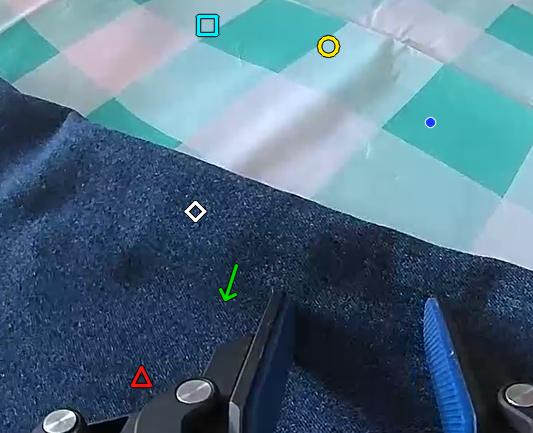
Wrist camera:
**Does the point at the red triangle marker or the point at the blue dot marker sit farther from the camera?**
point at the blue dot marker

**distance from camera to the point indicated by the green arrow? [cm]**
13.2

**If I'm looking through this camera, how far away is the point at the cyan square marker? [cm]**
23.0

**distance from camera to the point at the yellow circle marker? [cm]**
21.3

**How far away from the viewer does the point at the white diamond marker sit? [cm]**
14.9

